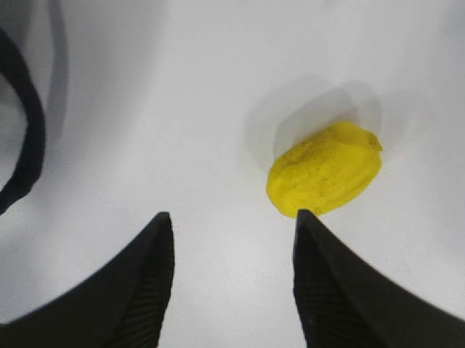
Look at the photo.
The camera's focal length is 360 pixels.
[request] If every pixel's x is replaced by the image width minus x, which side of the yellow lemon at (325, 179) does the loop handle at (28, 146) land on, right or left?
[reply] Right
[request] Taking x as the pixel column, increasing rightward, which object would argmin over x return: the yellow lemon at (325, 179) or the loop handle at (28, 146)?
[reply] The loop handle
